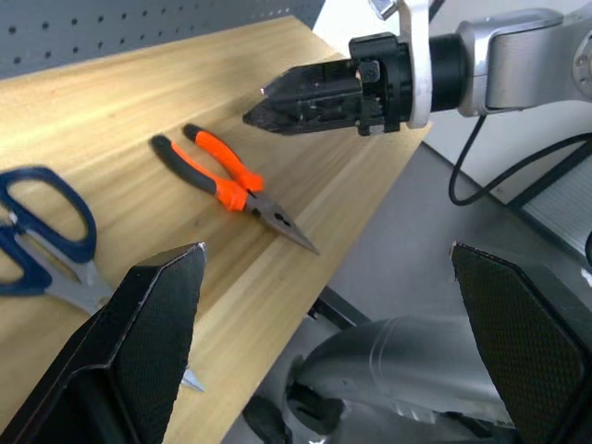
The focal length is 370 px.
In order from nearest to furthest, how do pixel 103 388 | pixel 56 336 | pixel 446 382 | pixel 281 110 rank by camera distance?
1. pixel 103 388
2. pixel 56 336
3. pixel 281 110
4. pixel 446 382

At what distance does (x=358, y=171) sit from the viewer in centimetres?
40.9

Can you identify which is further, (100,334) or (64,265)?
(64,265)

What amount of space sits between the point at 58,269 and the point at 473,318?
0.728ft

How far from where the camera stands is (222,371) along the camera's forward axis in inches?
8.77

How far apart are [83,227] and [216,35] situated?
0.322 meters

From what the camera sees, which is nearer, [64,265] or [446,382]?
[64,265]

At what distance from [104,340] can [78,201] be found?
213 millimetres

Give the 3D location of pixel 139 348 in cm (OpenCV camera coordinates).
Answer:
(-2.8, 2.2, 6.5)

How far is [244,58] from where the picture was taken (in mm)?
447

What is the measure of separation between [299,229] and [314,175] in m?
0.092

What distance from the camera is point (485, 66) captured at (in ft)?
0.720

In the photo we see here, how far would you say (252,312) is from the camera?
254mm

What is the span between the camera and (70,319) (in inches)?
8.23

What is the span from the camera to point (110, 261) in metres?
0.234

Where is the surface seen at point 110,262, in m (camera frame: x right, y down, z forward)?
(-0.118, 0.024, 0.233)

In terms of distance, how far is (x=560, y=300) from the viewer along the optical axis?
0.221 feet

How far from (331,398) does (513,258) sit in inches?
18.33

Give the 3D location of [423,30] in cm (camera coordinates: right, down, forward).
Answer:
(7.7, -11.5, 21.3)

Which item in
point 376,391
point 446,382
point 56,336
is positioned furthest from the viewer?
point 376,391

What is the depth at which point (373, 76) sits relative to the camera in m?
0.227

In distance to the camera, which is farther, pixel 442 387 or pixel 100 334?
pixel 442 387

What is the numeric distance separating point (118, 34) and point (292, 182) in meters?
0.211
